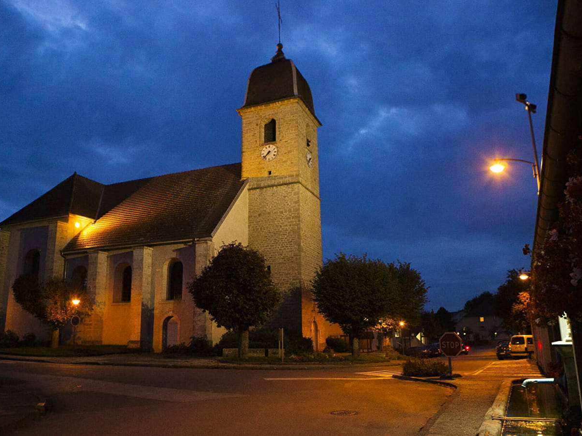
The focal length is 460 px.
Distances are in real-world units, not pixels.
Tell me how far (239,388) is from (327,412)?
4.64m

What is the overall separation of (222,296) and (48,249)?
61.3 ft

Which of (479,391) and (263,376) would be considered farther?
(263,376)

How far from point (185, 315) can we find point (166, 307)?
176 centimetres

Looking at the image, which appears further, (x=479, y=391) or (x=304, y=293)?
(x=304, y=293)

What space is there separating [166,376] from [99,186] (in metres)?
28.8

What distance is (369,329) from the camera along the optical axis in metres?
31.8

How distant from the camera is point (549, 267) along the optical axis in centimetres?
444

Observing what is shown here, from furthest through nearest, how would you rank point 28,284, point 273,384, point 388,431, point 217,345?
point 28,284 > point 217,345 > point 273,384 > point 388,431

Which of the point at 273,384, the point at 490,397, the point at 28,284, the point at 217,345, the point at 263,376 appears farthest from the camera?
the point at 28,284

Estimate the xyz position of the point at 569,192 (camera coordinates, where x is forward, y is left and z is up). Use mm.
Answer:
(3697, -2224, 207)

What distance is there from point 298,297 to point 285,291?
102 centimetres

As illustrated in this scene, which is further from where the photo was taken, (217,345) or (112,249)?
(112,249)

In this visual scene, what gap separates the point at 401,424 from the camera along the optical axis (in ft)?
26.7

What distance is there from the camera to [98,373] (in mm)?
17779

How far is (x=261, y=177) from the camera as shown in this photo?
111ft

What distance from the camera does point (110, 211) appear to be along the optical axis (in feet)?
123

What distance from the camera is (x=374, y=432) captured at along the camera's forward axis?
7421 mm

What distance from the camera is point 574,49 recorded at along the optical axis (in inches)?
130

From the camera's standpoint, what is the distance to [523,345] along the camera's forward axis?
30458 mm

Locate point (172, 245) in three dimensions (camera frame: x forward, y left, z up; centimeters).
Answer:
(3084, 789, -186)

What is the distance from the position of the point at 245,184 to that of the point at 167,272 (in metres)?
8.34

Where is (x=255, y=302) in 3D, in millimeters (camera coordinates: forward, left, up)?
(23839, 1820, -4341)
